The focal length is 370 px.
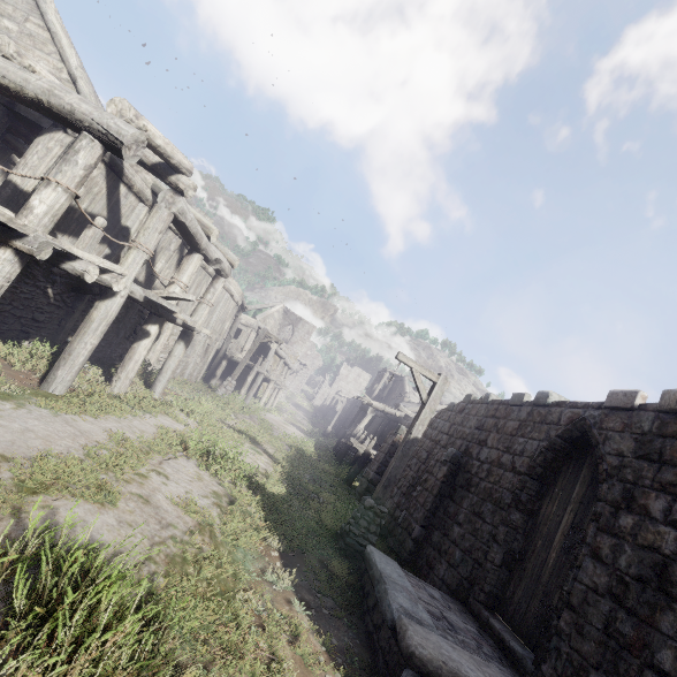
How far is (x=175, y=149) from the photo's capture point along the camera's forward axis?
7856 millimetres

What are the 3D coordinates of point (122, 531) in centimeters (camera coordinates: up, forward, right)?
(-221, 422, -247)

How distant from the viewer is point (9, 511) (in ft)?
11.8

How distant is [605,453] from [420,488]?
5.88 m

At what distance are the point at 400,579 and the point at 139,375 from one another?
1091cm

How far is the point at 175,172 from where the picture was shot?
842cm

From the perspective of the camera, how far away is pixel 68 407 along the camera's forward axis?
654 cm

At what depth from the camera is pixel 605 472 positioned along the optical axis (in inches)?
241

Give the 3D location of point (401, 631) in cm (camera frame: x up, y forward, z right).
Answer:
(-383, 479, 82)

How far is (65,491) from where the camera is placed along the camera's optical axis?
4.30m

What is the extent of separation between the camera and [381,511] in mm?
8658

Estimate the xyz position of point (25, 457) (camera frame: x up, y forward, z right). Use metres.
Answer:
(-1.46, 4.52, -3.82)

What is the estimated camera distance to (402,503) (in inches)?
484

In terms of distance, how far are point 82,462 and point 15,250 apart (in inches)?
126

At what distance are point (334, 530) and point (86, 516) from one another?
6.24 m

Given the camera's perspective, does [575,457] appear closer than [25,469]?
No

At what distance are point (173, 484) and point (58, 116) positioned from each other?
6.27 meters

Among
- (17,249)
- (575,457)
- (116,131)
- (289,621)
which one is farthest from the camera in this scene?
(575,457)

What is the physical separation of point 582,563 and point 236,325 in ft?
70.9

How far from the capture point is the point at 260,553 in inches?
241

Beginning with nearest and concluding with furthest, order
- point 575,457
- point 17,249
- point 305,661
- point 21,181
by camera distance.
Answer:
point 305,661 → point 17,249 → point 575,457 → point 21,181

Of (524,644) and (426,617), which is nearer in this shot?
(426,617)

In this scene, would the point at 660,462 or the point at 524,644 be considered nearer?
the point at 660,462
